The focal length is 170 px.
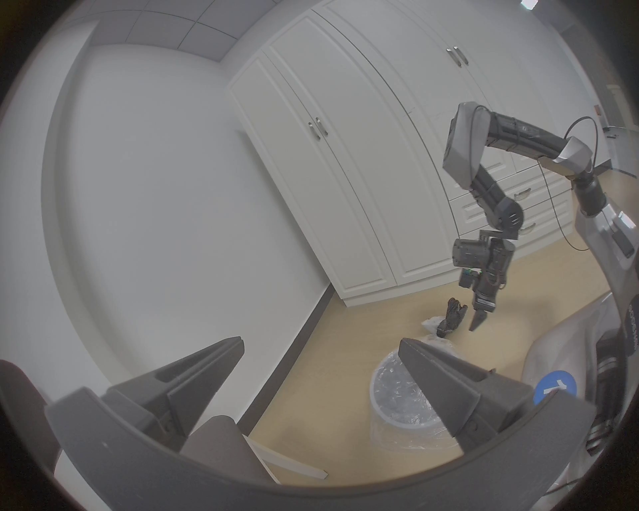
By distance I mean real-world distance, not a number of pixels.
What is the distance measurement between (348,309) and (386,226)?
2.071 ft

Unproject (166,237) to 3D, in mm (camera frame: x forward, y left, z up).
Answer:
(580, 648, 81)

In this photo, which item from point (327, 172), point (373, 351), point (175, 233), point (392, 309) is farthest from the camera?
point (392, 309)

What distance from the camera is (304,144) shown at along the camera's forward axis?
81.6 cm

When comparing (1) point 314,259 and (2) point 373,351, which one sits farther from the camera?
(1) point 314,259

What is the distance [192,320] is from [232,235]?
47.7 cm

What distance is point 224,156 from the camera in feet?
3.12

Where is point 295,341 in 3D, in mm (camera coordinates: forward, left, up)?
(980, 145, -518)

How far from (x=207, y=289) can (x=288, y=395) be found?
25.02 inches

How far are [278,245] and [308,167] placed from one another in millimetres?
530

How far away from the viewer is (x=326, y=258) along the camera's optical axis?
1074 mm

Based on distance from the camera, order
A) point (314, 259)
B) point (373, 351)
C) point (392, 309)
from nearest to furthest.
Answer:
point (373, 351)
point (392, 309)
point (314, 259)

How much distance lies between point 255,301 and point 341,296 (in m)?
0.57

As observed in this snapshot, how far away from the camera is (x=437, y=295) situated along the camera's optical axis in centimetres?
81.4

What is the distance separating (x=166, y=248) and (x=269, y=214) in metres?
0.70

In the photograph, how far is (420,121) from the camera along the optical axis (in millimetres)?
569

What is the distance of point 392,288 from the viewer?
1.00m

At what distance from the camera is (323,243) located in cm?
103.8

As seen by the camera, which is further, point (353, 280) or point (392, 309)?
point (353, 280)

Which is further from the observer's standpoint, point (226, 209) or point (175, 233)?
point (226, 209)

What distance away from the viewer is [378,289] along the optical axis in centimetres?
102.7

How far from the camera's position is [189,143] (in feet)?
2.44

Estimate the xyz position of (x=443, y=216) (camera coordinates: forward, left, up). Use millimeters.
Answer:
(708, -600, 191)
